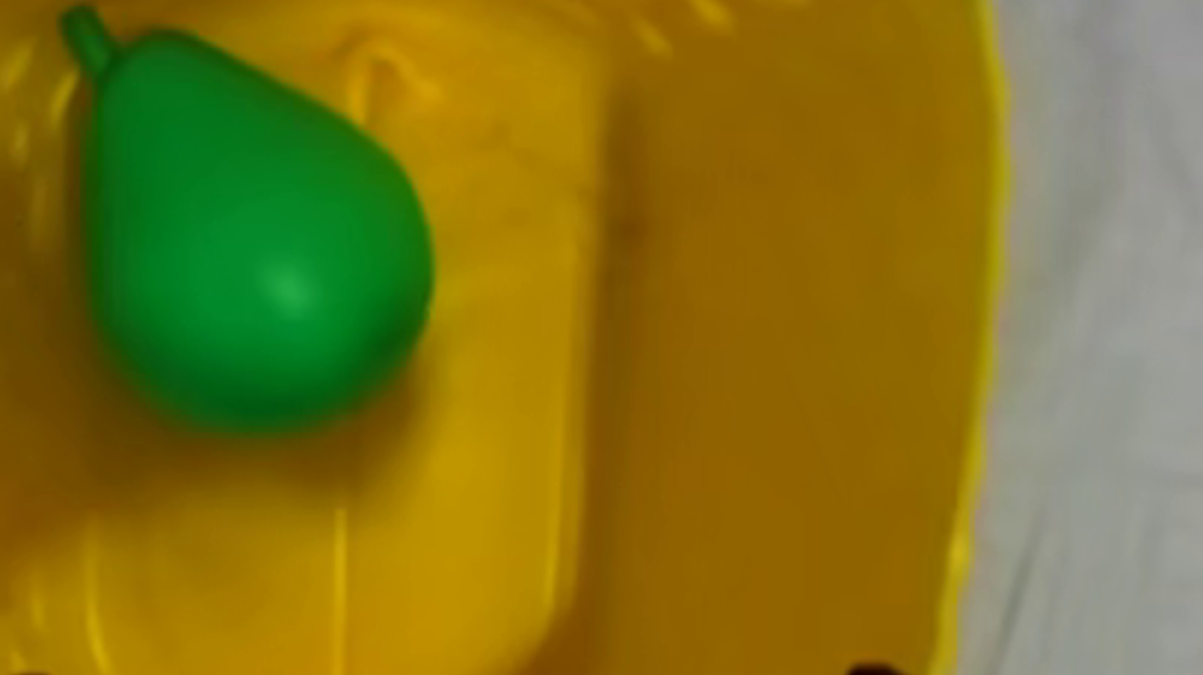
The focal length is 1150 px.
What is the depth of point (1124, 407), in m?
0.280
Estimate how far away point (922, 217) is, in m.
0.172
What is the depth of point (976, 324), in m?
0.164
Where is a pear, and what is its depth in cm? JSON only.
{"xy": [250, 232], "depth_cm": 18.7}
